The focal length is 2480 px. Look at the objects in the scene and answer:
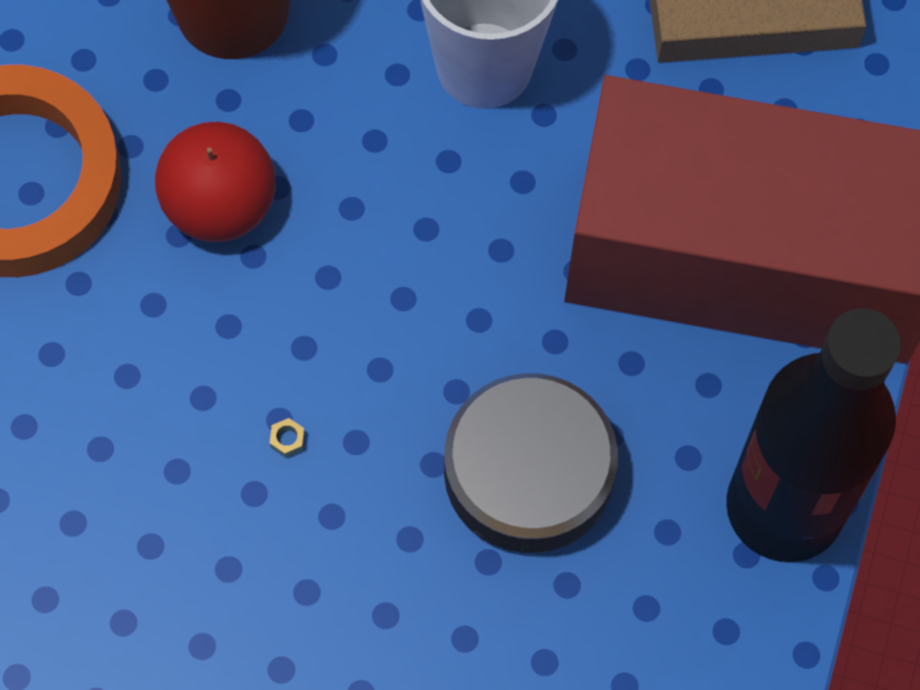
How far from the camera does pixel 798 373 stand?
108.4 cm

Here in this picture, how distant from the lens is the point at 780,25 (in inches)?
51.27

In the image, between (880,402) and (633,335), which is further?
(633,335)

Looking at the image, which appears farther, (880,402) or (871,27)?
(871,27)

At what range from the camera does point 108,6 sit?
132.9cm

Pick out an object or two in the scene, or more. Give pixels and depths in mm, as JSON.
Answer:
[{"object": "nut", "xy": [285, 427], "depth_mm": 1242}, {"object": "bottle", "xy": [816, 441], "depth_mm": 1080}]

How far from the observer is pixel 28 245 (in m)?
1.25

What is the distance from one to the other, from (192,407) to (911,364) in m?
1.02

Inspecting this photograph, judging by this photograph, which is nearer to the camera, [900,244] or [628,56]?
[900,244]

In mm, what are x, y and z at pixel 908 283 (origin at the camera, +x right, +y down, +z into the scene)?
(214, -29, 1181)

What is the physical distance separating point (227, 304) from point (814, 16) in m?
0.34

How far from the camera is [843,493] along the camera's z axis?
3.681 feet

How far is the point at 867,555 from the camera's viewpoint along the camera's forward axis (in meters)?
2.07

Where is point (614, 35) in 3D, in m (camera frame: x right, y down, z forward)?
(0.083, -0.166, 1.328)

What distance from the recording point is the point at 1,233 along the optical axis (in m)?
1.26

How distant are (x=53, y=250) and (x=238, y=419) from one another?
12.7 centimetres

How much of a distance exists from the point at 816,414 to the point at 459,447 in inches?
8.21

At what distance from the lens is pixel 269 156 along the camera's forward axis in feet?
4.14
